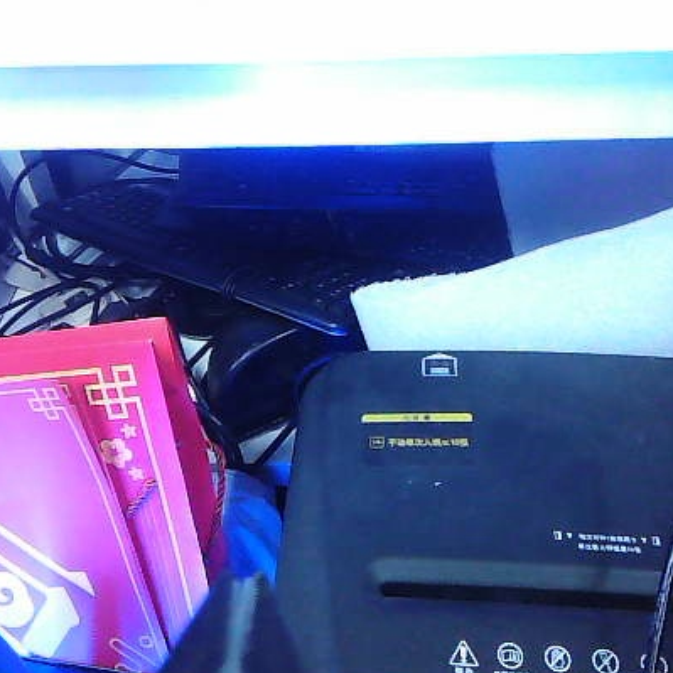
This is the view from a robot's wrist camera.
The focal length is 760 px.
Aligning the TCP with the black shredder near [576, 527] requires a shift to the right.
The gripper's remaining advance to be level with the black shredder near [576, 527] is 22.8 cm.
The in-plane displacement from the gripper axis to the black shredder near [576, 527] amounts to 14.6 cm to the right and 24.5 cm down.
